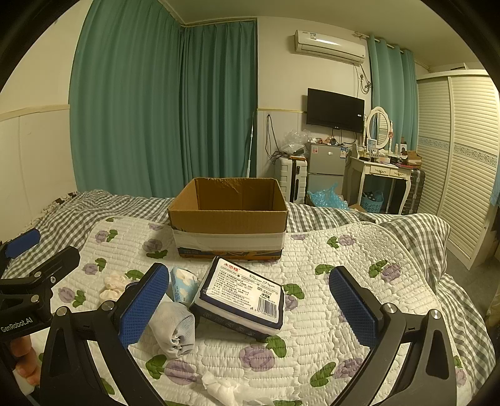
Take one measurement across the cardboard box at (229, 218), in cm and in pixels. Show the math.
Physical span ~ 21.3 cm
Endpoints: (168, 218), (287, 219)
Span in pixels = sqrt((287 - 168)**2 + (219 - 218)**2) = 119 px
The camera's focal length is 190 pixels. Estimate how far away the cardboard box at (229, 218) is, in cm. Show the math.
Depth = focal length * physical span / span in pixels = 190 * 21.3 / 119 = 34.0 cm
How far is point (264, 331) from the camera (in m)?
0.210
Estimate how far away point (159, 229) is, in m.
0.445
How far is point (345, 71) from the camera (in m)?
1.640
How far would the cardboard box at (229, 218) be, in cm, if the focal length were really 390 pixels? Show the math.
Depth = focal length * physical span / span in pixels = 390 * 21.3 / 119 = 69.8 cm
